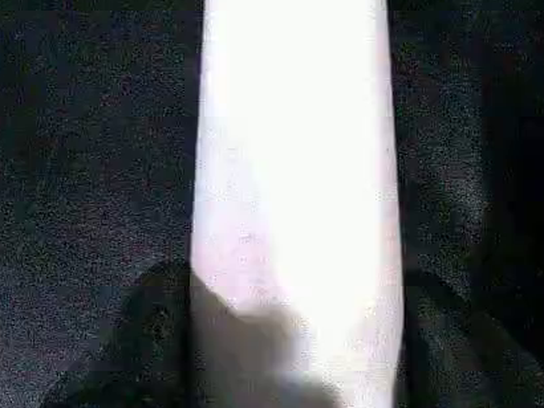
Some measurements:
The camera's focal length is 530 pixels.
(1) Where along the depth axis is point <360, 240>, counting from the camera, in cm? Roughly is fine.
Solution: 8
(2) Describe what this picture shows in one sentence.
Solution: A bright, overexposed white object runs from the top to the bottom of the picture against a dark, grainy background, with dark gripper parts at the lower left and right and a shadow across its lower part.
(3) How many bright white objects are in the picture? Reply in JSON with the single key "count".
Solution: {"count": 1}
